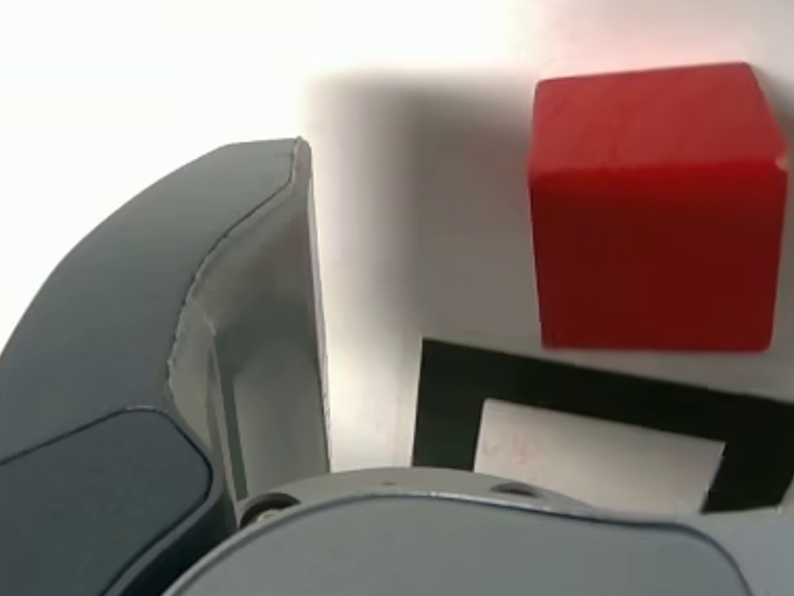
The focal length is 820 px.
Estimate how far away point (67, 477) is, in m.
0.069
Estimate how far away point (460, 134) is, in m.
0.181
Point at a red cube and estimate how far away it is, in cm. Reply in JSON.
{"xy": [657, 168], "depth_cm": 12.6}
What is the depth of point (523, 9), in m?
0.163
